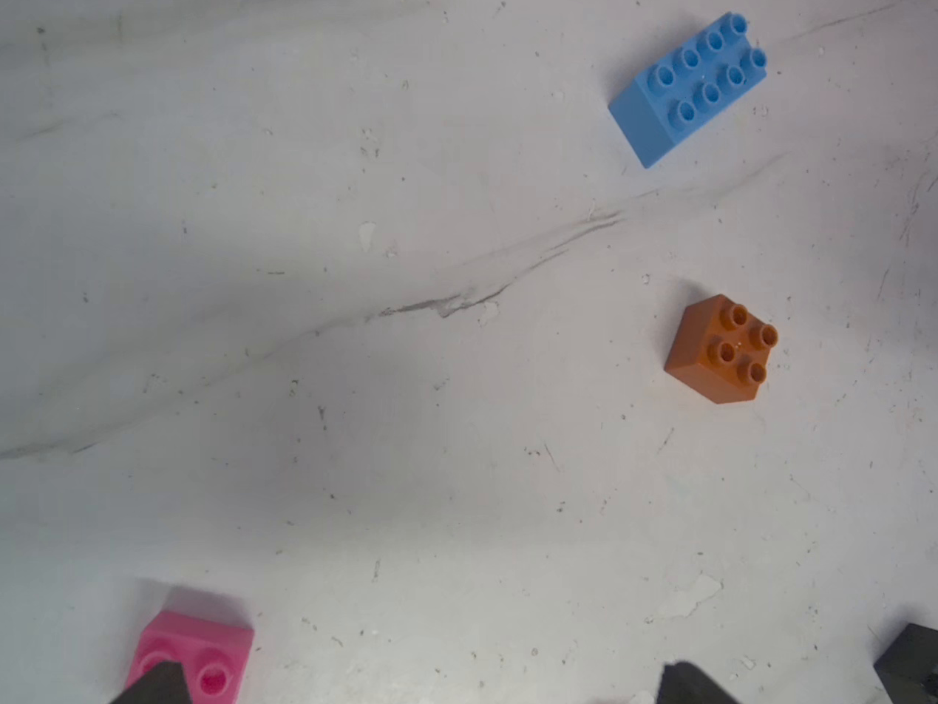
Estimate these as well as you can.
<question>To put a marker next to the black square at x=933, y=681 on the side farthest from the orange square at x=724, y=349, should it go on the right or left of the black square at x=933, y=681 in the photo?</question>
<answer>right</answer>
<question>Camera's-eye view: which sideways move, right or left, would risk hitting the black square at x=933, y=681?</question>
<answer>right</answer>
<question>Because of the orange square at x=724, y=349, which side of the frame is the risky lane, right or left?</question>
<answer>right</answer>
